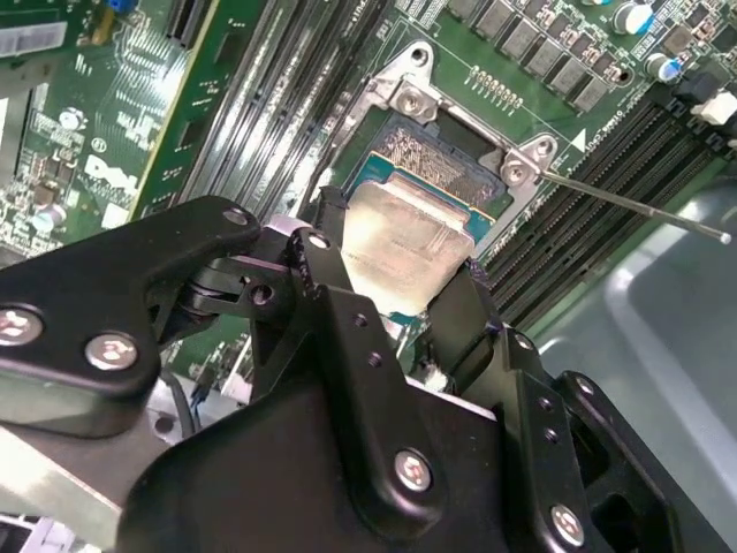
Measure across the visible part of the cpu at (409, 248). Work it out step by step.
True size ≈ 4.1 cm
Opposite edges: (347, 208), (451, 276)
Size in pixels = √((451 - 347)² + (276 - 208)²) = 124 px
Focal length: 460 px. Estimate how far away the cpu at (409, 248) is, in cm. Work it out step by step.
Depth = focal length · true size / size in pixels = 460 · 4.1 / 124 = 15.2 cm
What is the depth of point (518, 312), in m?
0.21
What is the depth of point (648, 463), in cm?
9.3
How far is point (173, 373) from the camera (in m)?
0.23
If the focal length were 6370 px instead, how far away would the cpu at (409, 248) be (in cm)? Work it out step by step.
Depth = focal length · true size / size in pixels = 6370 · 4.1 / 124 = 210.6 cm
